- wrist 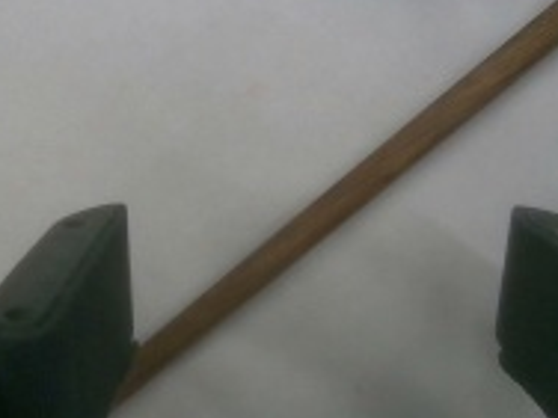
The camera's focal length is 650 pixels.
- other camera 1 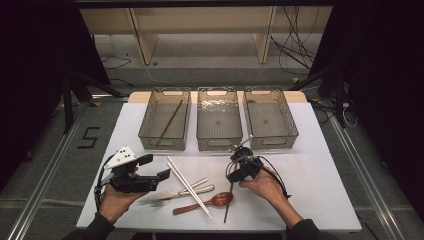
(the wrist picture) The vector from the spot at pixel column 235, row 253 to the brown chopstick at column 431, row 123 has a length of 4.4 centimeters.
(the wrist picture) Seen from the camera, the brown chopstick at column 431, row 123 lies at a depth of 12.1 centimeters.
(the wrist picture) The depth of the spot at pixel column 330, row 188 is 12.2 centimeters.
